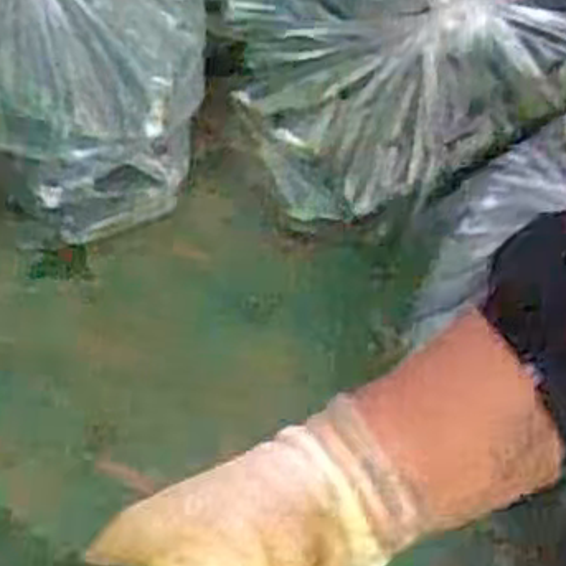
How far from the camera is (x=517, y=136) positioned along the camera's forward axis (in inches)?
36.33

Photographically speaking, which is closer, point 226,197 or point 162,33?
point 162,33

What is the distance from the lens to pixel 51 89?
2.528ft

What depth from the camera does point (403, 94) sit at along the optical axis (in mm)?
933

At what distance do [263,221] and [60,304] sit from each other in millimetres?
171

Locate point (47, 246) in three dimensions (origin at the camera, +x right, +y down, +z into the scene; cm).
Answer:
(-18.6, -2.9, 90.1)

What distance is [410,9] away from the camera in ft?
2.943

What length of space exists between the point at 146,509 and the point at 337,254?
0.476 m

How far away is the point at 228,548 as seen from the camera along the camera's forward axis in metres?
0.409

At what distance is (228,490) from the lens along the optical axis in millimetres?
431

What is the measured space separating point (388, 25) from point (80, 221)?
0.294 meters

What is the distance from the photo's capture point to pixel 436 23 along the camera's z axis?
2.988 ft

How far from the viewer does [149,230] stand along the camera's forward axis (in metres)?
0.912

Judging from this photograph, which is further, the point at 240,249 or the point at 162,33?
the point at 240,249

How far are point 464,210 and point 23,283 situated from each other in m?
0.344

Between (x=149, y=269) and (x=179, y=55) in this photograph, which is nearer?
(x=179, y=55)

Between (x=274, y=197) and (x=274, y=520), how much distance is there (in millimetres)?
515

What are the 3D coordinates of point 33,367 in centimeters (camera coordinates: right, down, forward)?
(-18.7, 6.2, 86.6)

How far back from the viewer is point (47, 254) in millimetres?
902

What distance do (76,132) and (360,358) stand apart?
268 mm

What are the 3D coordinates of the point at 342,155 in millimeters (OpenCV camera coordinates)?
(48, -102, 915)
